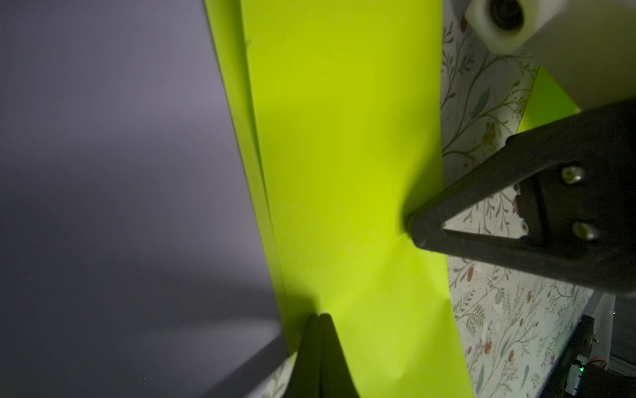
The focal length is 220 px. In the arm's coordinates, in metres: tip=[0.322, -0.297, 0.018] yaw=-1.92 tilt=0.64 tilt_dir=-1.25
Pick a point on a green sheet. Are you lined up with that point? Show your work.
Green sheet: at (330, 69)
Where the gripper would land if lowered vertically: (315, 322)
Gap right in the image ≈ -0.001 m
Gap up in the image ≈ 0.093 m
Image right, in the arm's axes = (cos(yaw), sin(yaw)) = (cos(-1.92), sin(-1.92)) = (-0.342, -0.940)
Image up, in the arm's axes = (-sin(yaw), cos(yaw)) = (0.940, -0.342)
Move = gap right × image right + gap up × image up = -0.001 × (-0.342, -0.940) + 0.093 × (0.940, -0.342) = (0.088, -0.031) m
Goal = tip + move = (0.322, -0.297) + (0.088, -0.031) = (0.410, -0.328) m
Distance to move = √(0.088² + (-0.031)²) = 0.093 m
Lined up (within 0.02 m)? 0.093 ≥ 0.02, so no
